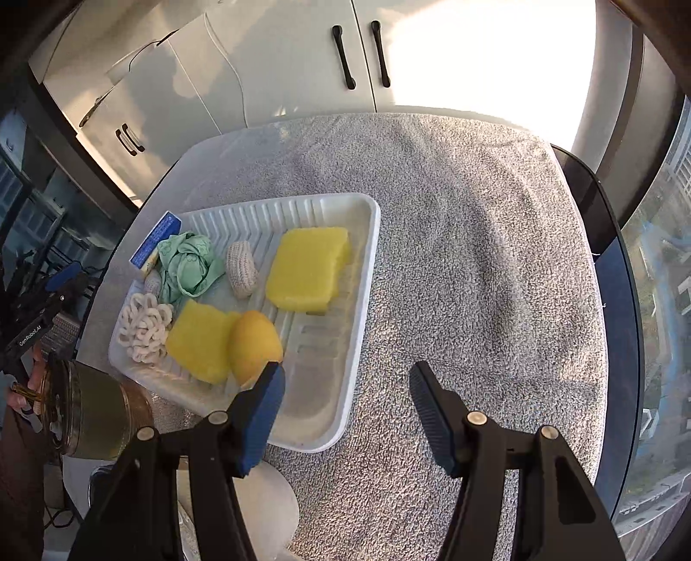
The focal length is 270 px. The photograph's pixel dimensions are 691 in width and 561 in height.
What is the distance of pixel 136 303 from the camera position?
0.20 m

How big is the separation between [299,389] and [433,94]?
1.564 ft

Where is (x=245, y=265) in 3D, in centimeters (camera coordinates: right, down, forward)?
(-8.7, -3.0, 21.4)

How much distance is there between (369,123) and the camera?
0.32m

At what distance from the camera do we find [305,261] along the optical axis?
0.20m

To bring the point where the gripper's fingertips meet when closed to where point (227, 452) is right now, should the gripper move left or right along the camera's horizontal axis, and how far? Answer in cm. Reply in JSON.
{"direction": "left", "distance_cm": 3.6}

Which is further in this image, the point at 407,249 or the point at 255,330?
the point at 407,249

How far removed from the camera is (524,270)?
0.18 m

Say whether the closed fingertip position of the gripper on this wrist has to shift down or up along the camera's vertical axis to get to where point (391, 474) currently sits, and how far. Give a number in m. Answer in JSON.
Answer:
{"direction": "down", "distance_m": 0.078}

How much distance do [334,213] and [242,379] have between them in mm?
155

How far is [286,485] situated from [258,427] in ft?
0.37

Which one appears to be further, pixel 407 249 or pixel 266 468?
pixel 407 249

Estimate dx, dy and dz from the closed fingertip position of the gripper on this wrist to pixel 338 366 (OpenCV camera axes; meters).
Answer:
(-0.007, 0.010, 0.052)

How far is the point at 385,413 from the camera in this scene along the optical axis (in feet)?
0.53

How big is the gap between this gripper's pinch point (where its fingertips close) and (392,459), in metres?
0.08

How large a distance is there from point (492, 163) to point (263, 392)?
0.31 meters

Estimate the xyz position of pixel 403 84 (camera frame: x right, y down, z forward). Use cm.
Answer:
(9.6, -36.4, 33.0)

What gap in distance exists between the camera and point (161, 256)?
215mm

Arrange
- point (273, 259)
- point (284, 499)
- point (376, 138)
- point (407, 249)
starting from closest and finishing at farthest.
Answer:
point (284, 499) < point (407, 249) < point (273, 259) < point (376, 138)

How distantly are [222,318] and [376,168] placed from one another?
21.9cm

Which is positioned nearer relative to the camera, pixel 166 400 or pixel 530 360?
pixel 530 360

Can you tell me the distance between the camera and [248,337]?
0.17 meters

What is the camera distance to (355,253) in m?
0.20

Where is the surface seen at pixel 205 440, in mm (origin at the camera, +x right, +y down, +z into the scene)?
(-41, 41, 61)

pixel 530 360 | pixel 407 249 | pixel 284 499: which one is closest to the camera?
pixel 284 499

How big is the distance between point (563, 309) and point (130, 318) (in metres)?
0.39

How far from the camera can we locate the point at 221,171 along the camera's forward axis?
0.34 m
